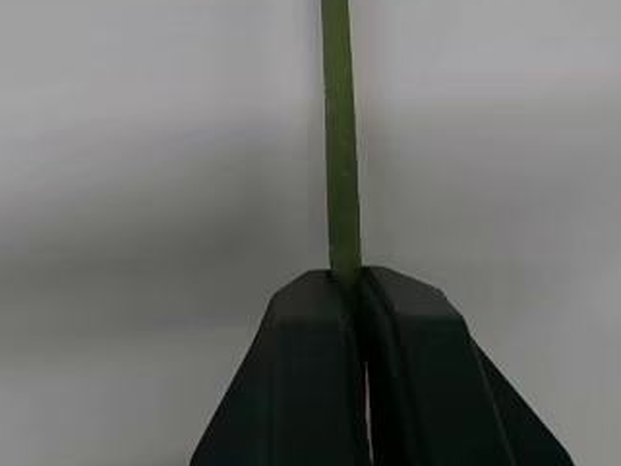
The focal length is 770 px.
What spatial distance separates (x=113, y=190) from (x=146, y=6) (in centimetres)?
2.6

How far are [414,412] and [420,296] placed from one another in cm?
1.9

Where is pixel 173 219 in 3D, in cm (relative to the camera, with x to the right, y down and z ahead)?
(-1.9, -0.2, 10.3)

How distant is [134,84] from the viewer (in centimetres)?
10.3

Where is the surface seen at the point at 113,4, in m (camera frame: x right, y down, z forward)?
(-0.027, -0.031, 0.102)

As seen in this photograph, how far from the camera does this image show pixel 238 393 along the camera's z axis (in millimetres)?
71

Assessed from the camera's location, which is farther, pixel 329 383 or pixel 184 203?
pixel 184 203

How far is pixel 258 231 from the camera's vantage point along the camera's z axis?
105 millimetres

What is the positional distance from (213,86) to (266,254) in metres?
0.024

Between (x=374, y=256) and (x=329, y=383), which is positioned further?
(x=374, y=256)

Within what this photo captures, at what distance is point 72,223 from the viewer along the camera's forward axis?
0.100 metres

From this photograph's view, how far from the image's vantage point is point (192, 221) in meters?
0.103

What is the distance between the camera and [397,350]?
0.246ft

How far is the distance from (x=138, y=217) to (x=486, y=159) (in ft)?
0.165

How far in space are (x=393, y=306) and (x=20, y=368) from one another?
51 millimetres

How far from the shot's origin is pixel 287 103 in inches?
4.19

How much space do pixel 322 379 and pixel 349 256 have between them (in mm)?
33

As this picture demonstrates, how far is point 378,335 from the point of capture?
80mm

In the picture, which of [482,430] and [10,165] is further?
[10,165]

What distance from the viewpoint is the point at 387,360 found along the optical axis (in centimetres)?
7.6

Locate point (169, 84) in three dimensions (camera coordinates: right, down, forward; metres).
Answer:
(-0.019, -0.020, 0.103)
